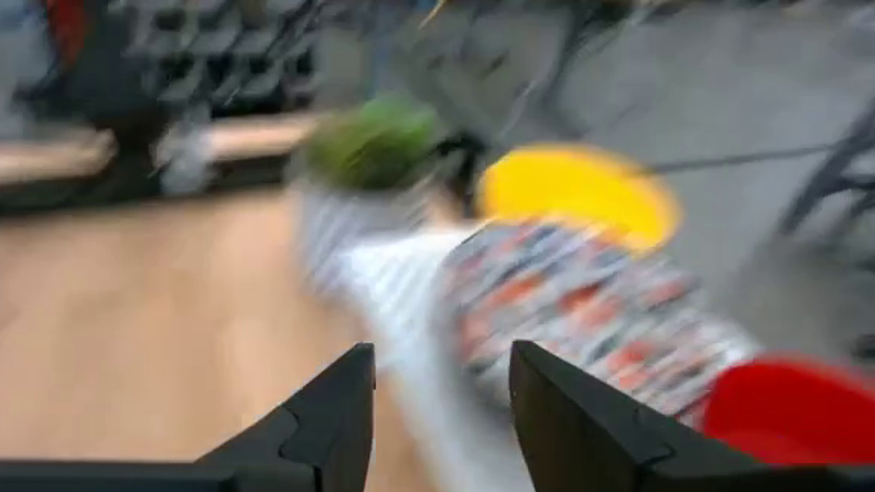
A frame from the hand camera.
From the hand's current position, the yellow mini bowl seen at [568, 183] is to the right.
I need to move sideways to line up with the white pot seen at [346, 218], and the move is 2.0 inches to the left.
Only counting the approach direction, the yellow mini bowl seen at [568, 183] is forward of the fingertip plane by 10.8 inches.
The range from the camera to the white pot seen at [346, 218] is 16.6 inches.
